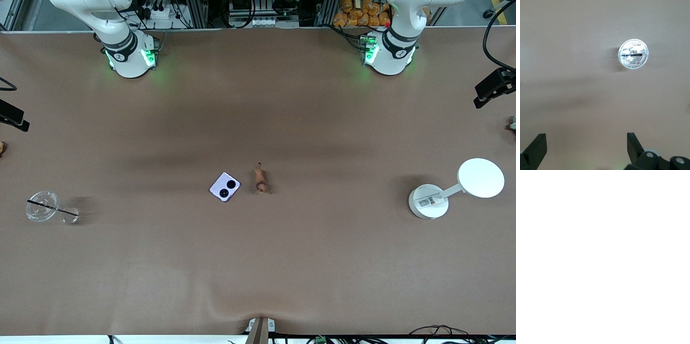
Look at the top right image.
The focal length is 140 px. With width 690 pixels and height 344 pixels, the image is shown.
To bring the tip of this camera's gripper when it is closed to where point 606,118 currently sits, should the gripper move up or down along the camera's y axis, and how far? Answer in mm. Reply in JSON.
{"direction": "down", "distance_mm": 95}

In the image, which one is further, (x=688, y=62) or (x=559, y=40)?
(x=688, y=62)

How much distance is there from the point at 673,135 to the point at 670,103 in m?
0.159

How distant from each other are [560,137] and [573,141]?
65 mm

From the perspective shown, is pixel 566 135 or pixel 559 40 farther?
pixel 566 135

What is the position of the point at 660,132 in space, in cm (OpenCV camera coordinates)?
(26.1, 22.3, 66.1)

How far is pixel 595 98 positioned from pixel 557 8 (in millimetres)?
411

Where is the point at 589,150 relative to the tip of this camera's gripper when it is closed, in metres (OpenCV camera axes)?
(-0.054, 0.264, 0.506)

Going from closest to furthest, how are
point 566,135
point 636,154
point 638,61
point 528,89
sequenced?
point 636,154 → point 638,61 → point 528,89 → point 566,135

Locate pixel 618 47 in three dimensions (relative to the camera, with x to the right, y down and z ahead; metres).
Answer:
(0.058, -0.160, 0.579)

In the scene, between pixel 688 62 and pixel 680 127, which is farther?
pixel 680 127

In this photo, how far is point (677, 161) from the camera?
0.097 metres

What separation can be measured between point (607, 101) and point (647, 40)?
0.309 metres

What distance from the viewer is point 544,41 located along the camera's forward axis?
56.4 cm

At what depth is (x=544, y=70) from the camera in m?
0.586

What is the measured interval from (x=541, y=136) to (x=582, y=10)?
0.543 metres

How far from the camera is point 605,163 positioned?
685 mm

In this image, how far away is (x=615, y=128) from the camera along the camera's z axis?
25.58 inches

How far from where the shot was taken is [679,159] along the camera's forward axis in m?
0.099

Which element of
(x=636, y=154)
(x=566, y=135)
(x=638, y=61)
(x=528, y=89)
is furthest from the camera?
(x=566, y=135)

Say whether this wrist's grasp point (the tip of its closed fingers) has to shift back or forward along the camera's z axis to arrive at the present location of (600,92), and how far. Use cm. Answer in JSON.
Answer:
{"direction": "forward", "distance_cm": 45.1}

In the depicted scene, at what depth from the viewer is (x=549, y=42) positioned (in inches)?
22.27

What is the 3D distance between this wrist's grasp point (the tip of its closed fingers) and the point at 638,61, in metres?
0.346

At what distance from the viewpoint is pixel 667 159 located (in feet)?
2.265

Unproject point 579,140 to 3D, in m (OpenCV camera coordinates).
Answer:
(-0.123, 0.271, 0.656)

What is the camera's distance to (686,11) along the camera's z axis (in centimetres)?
56.4

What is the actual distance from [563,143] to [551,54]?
42.7cm
